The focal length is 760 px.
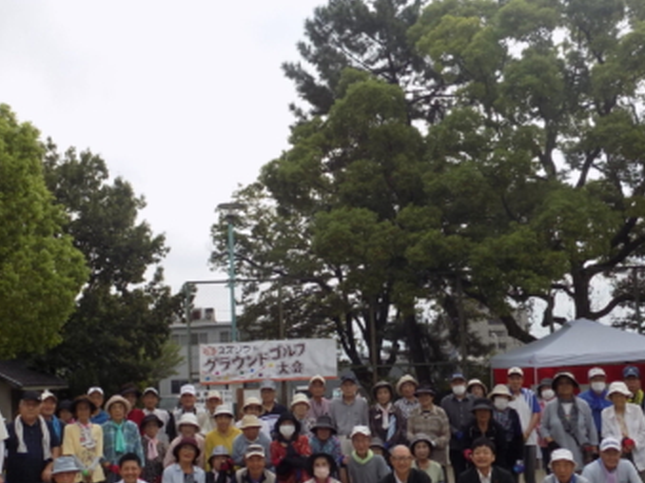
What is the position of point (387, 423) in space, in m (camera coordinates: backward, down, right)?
(-8.22, 1.99, 0.71)

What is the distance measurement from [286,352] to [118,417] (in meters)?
5.51

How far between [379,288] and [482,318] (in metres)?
2.11

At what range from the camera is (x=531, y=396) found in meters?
9.04

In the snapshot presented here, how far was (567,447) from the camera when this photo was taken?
7677 mm

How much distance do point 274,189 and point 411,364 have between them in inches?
238

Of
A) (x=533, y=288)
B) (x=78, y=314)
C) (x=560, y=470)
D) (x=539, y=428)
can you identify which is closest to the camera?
(x=560, y=470)

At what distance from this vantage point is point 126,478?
6.68 meters

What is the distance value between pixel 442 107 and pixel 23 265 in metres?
12.0

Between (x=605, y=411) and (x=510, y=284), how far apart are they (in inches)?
256

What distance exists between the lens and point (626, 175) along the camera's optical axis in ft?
50.2

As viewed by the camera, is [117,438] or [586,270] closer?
[117,438]

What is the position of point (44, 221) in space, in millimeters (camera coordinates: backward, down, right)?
(-17001, -445, -6287)

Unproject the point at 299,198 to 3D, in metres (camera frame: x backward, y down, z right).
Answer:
(-18.21, -1.00, -0.55)

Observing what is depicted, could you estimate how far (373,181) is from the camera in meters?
16.1

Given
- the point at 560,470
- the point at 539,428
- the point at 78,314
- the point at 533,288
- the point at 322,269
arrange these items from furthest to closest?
the point at 78,314
the point at 322,269
the point at 533,288
the point at 539,428
the point at 560,470

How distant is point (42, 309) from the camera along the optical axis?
16.0 m

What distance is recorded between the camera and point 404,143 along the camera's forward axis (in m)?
16.4

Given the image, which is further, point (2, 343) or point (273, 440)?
point (2, 343)

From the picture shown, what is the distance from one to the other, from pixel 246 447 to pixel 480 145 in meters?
9.67

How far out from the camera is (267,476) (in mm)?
7082

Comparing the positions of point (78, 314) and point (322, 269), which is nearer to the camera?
point (322, 269)

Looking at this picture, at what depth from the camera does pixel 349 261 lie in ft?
50.0
